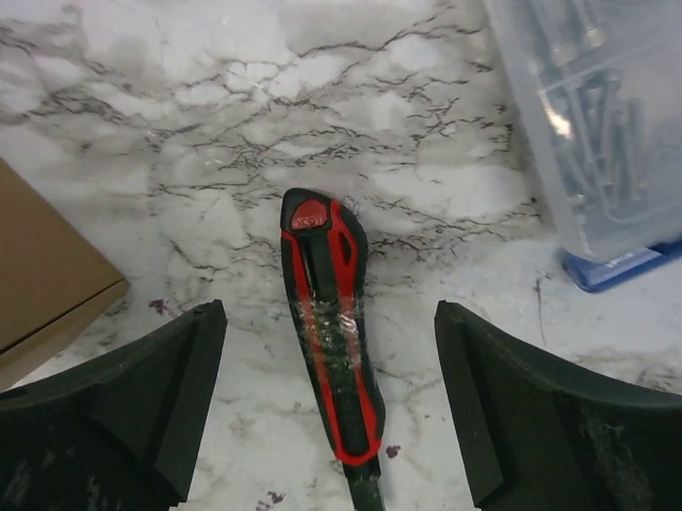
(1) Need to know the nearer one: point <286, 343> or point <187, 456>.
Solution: point <187, 456>
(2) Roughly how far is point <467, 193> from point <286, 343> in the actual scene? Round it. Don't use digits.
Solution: twelve centimetres
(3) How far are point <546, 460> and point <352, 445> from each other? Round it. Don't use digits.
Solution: seventeen centimetres
